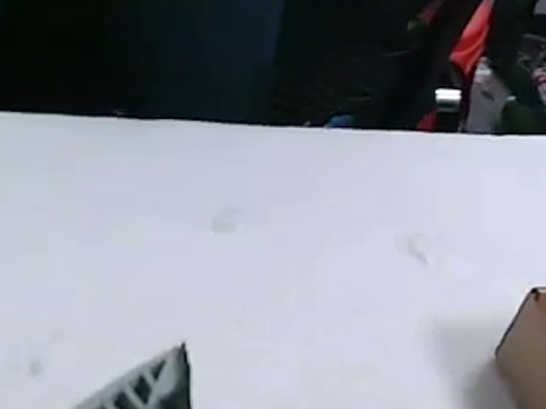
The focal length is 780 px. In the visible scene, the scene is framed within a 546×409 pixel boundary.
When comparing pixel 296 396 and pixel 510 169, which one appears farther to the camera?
pixel 510 169

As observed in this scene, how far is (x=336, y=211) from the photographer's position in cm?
51.3

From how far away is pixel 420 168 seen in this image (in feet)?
1.862

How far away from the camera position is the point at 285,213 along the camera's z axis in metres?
0.508

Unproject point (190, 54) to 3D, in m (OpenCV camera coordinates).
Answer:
(-0.073, -0.134, 0.694)

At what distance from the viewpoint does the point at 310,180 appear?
540mm

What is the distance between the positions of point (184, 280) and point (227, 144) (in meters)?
0.148

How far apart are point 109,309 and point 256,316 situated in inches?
3.20

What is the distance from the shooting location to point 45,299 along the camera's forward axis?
1.401 feet

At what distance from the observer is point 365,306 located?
44.7 cm

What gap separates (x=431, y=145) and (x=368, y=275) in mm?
166

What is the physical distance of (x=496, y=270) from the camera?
0.492 m

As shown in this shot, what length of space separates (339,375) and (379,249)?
10.7cm

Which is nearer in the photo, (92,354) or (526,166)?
(92,354)

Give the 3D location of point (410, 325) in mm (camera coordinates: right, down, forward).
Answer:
(77, 68, 441)

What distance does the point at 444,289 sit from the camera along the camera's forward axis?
46.8 cm

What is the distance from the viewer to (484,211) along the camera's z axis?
1.779ft

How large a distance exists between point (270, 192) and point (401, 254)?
0.098 m

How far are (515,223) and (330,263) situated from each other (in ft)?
0.485

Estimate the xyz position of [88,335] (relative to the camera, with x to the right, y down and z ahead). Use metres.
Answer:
(-0.098, 0.070, 0.410)
